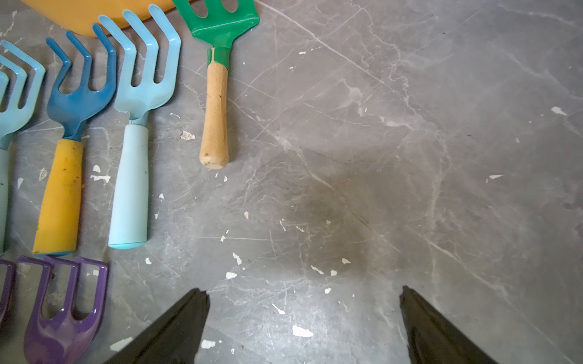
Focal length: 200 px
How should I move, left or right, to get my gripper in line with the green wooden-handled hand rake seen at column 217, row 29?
Left, that's it.
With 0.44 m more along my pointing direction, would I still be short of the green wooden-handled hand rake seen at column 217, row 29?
No
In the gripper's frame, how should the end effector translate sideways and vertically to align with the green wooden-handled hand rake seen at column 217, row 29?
It's 0.082 m left and 0.126 m up.
